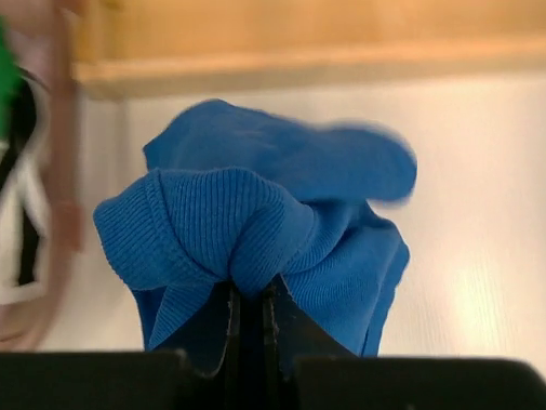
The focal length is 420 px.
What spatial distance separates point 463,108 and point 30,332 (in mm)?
448

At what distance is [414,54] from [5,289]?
0.406 metres

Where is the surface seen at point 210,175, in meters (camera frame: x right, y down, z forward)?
(-0.017, -0.008, 0.114)

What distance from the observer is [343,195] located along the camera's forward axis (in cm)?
16.5

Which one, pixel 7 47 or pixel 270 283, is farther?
pixel 7 47

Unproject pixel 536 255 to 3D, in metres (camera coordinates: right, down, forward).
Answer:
(0.269, 0.052, 0.430)

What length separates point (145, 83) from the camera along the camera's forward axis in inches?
15.31

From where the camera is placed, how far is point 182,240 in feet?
0.369

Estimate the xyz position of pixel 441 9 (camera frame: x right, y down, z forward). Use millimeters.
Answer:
(179, -207, 458)

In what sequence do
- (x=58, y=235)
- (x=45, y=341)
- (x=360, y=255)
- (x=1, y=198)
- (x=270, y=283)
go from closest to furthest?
(x=270, y=283) → (x=360, y=255) → (x=58, y=235) → (x=1, y=198) → (x=45, y=341)

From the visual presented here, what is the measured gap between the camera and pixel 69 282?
391mm

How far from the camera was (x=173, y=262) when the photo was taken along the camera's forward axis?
0.369 ft

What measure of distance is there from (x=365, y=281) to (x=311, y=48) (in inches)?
13.22

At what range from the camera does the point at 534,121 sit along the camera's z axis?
1.486ft

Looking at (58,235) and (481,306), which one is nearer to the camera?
(58,235)

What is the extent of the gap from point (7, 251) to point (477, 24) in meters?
0.500

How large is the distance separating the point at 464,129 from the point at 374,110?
96 mm

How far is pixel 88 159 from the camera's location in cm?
41.1

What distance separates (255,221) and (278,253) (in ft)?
0.038

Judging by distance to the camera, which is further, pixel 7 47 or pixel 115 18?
pixel 115 18

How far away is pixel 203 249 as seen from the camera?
11.2cm

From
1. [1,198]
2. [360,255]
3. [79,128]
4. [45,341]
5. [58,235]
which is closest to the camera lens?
[360,255]

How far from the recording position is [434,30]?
454mm
